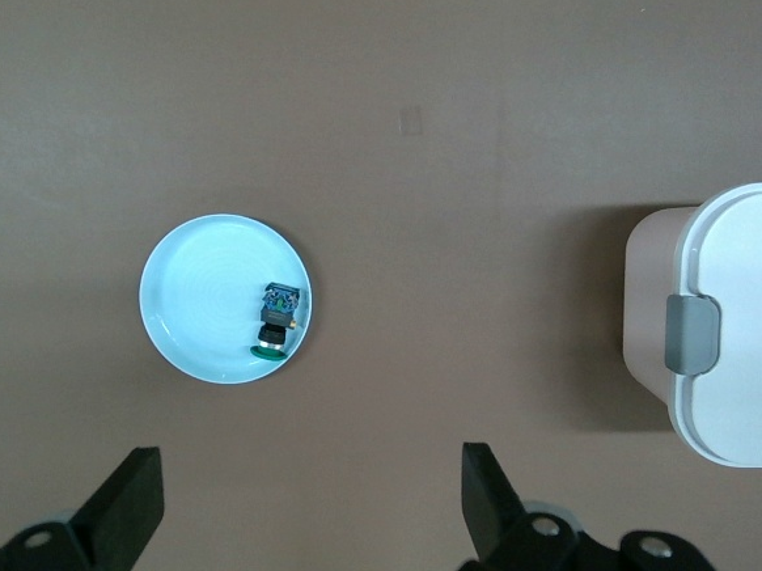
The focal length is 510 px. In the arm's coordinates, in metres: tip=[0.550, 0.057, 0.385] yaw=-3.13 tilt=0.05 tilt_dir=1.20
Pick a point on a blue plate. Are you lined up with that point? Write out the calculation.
Blue plate: at (207, 275)
Where the gripper would land: (344, 271)
Error right in the picture ≈ -0.151 m
Error up in the picture ≈ -0.001 m
Picture right, in the arm's axes = (cos(yaw), sin(yaw)) = (cos(-3.13), sin(-3.13)) = (-1.000, -0.012)
Picture up, in the arm's axes = (-sin(yaw), cos(yaw)) = (0.012, -1.000)
Move = error right × picture right + error up × picture up = -0.151 × (-1.000, -0.012) + (-0.001) × (0.012, -1.000) = (0.151, 0.003) m
Target = tip + move = (0.550, 0.057) + (0.151, 0.003) = (0.701, 0.060) m
Length of the move = √(0.151² + 0.003²) = 0.151 m
Lined up (within 0.02 m)? 0.151 ≥ 0.02, so no
